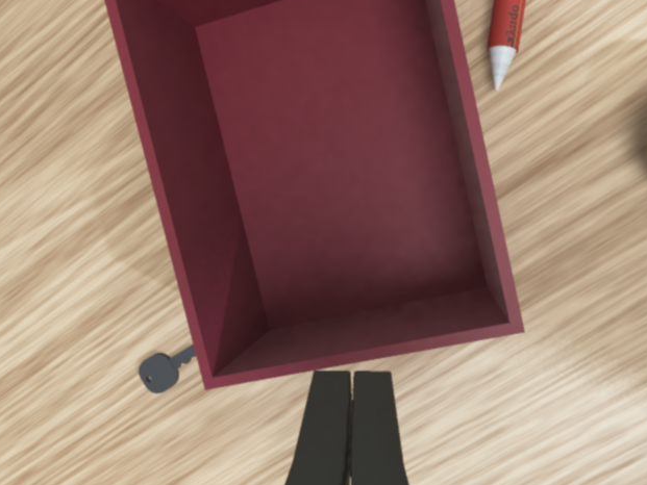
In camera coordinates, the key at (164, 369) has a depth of 30.6 cm.
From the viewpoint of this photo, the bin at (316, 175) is 27.3 cm away.
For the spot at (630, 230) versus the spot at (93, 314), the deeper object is the spot at (93, 314).
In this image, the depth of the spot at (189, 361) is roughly 30.2 cm.
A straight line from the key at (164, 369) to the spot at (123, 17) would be 20.1 cm long.
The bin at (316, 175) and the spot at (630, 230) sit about 17.4 cm from each other.
